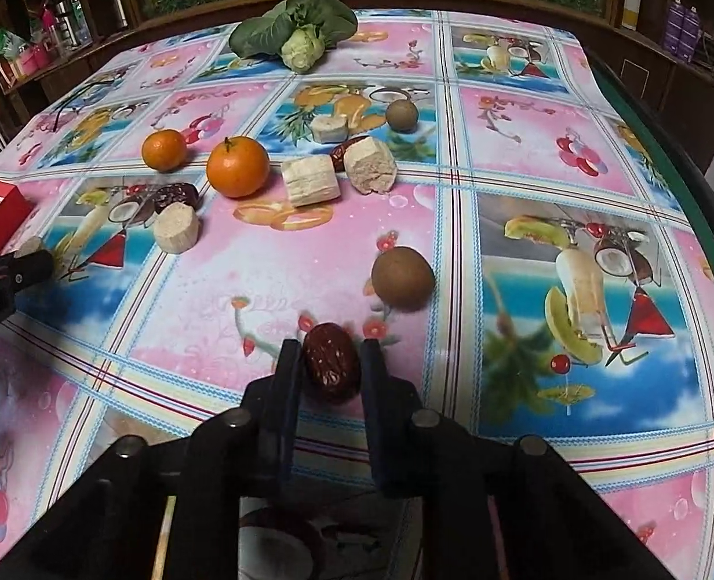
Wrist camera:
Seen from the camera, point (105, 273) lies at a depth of 162 millimeters.
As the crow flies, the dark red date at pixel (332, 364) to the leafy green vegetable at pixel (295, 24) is 328 millimeters.
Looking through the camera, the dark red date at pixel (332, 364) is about 114 millimeters away.
